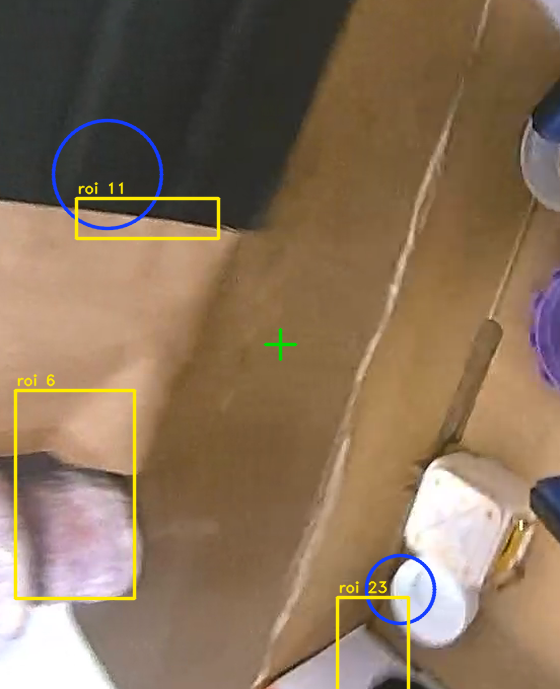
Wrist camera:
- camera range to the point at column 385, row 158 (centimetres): 36.1
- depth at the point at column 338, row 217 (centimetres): 38.6
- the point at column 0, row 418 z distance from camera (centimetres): 47.2
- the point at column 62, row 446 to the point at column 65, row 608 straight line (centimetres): 24.1
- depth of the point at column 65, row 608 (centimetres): 67.2
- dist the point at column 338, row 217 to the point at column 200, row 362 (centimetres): 14.4
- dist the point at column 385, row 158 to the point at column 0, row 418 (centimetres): 29.6
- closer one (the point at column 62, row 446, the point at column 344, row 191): point at column 344, row 191
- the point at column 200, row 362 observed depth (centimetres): 47.9
